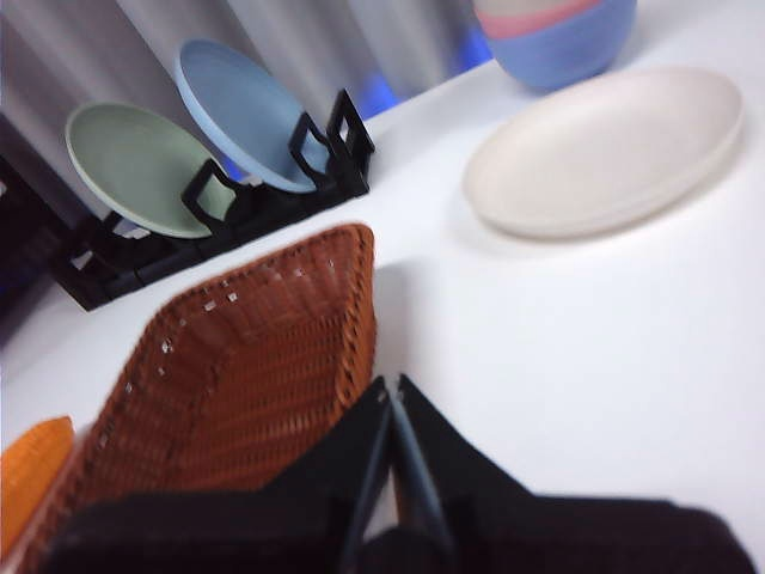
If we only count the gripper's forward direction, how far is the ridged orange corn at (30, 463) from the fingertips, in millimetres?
Around 202 millimetres.
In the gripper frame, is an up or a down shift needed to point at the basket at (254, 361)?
Down.
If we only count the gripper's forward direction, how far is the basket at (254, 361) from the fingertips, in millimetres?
Around 278 millimetres.
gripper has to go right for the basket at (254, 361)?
No.
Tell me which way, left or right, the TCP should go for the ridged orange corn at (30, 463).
Left.
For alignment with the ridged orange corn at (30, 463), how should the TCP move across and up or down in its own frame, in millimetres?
Left 253 millimetres and down 180 millimetres.
